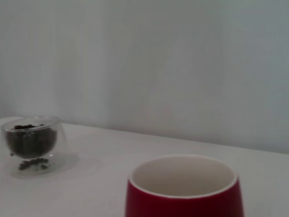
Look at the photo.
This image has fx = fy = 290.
> What depth does the camera see the point at (182, 44) at?
a) 14 inches b) 21 inches c) 32 inches
b)
> How far away does the point at (54, 74) sit from the point where this was shot?
a) 18 inches b) 29 inches
b)
> The point at (86, 124) closer than 40 inches to the lens?
a) Yes b) No
a)
> Which is at less depth: the point at (179, 132) or the point at (258, 199)?
a) the point at (179, 132) b) the point at (258, 199)
b)
> What is the distance between the camera and the point at (151, 35)?
a) 11 inches b) 22 inches
b)
> What's the camera depth reading for the point at (22, 145)?
a) 8 inches b) 4 inches c) 17 inches
c)
